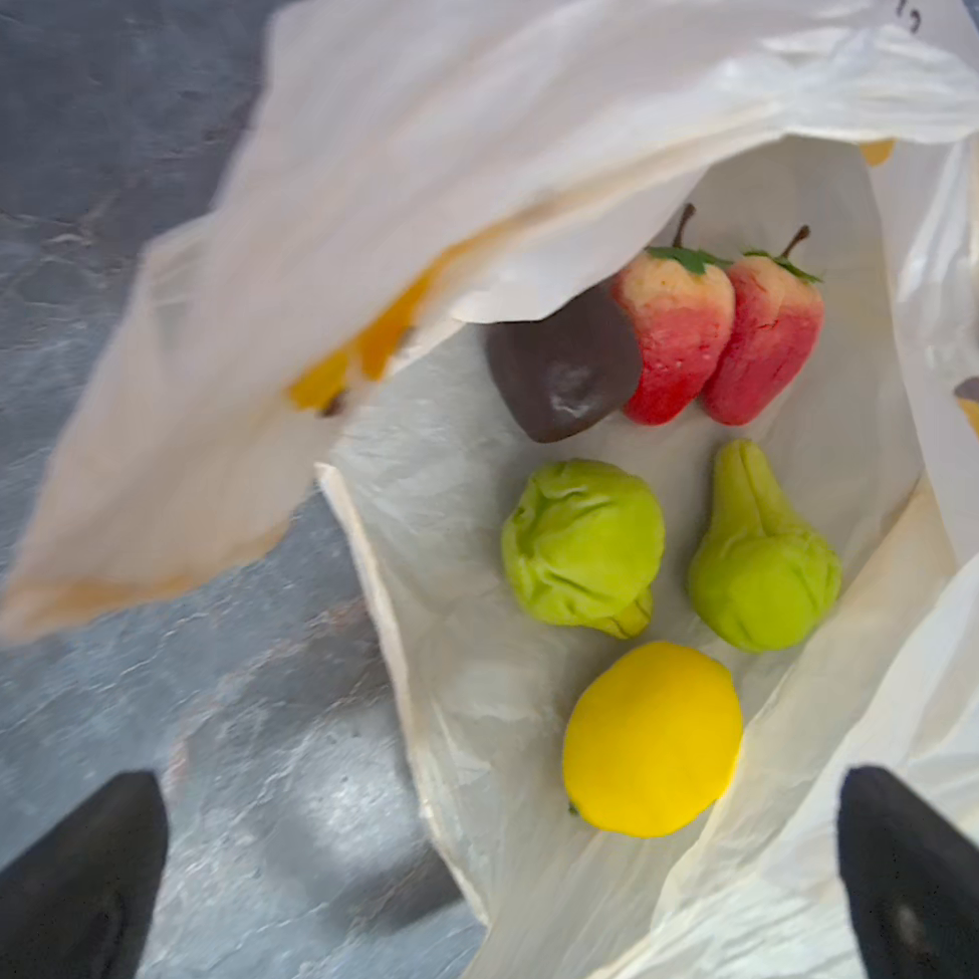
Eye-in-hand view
(1) With the gripper opened to 4 cm, will the fruits fit between the fingers? Reply YES or NO.
Solution: NO
